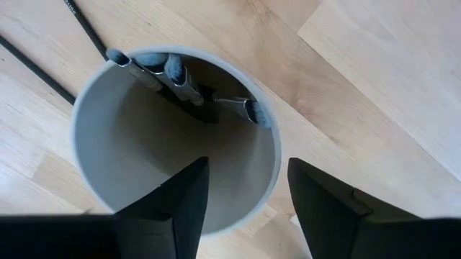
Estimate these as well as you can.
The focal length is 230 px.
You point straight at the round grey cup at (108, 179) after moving seven centimetres to the left and one centimetre down.
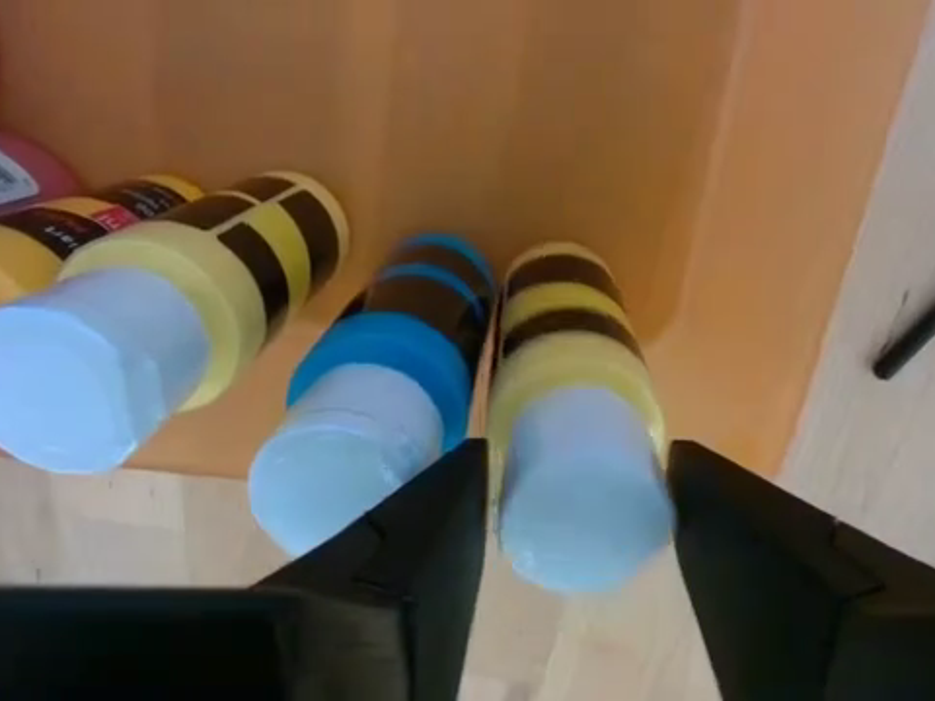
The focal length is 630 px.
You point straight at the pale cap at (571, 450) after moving zero centimetres to the left and one centimetre up.
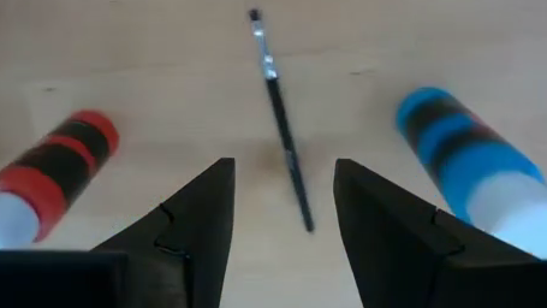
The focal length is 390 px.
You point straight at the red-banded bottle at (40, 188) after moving ten centimetres to the left and three centimetres down.
